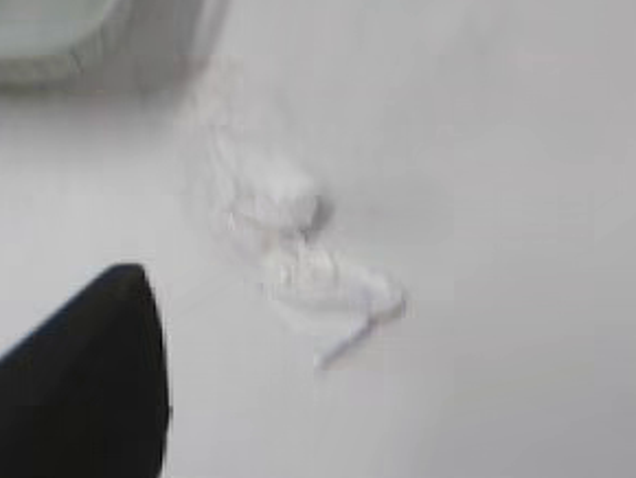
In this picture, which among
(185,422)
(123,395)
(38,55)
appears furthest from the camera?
(185,422)

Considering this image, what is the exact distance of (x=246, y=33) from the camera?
1.477 feet

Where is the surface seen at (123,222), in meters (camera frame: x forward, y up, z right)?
(0.440, 0.007, -0.076)

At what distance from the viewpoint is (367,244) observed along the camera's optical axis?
0.445m

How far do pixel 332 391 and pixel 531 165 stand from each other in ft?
0.408

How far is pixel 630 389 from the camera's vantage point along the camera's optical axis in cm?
44.5

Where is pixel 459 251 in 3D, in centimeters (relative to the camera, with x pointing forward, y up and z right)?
(44.6, -0.5, 5.8)

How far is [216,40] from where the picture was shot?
449mm

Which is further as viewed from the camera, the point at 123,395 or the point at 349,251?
the point at 349,251

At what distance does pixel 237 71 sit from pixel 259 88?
12 mm

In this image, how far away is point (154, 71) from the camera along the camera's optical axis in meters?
0.447

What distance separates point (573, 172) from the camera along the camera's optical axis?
0.452 meters

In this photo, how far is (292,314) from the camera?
43.7 cm

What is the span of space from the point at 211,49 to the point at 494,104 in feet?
0.397

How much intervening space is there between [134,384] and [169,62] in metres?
0.347

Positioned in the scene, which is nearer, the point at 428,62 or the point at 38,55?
the point at 38,55

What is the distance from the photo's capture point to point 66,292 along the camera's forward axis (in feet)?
1.432
